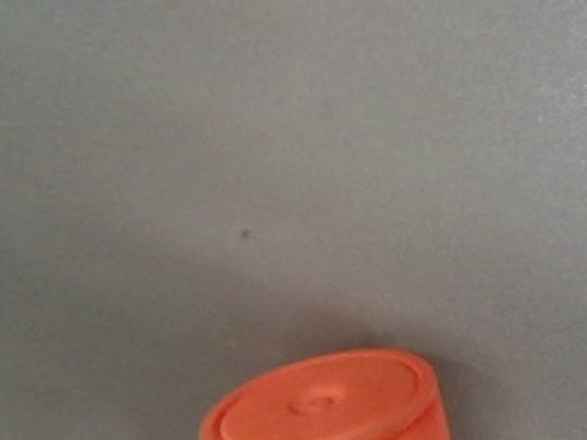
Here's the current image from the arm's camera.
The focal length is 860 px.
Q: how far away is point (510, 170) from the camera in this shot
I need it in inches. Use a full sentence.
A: The depth of point (510, 170) is 6.8 in.
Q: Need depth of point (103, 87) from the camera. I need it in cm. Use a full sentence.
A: Point (103, 87) is at a depth of 17.4 cm.
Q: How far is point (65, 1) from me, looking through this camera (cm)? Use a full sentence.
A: The depth of point (65, 1) is 17.1 cm.
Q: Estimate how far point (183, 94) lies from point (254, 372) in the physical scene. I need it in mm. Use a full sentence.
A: Point (254, 372) and point (183, 94) are 60 mm apart.
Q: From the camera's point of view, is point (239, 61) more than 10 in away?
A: no
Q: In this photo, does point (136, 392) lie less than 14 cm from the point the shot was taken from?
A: no
